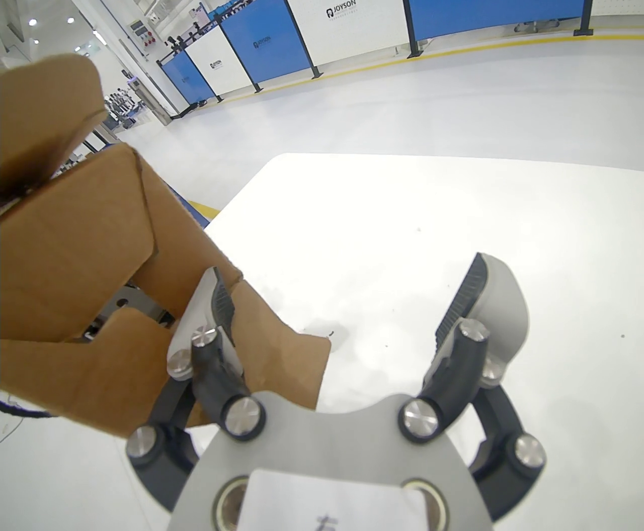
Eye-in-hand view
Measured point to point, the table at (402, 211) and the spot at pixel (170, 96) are 618 cm apart.
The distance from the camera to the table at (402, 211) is 42 cm.
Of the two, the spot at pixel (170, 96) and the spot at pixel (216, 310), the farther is the spot at pixel (170, 96).
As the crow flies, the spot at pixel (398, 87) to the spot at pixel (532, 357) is 271 cm.
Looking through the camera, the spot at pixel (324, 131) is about 228 cm away.
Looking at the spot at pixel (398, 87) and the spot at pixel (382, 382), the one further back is the spot at pixel (398, 87).
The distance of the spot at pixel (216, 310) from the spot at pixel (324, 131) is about 249 cm.
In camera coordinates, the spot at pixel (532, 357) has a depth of 24 cm.
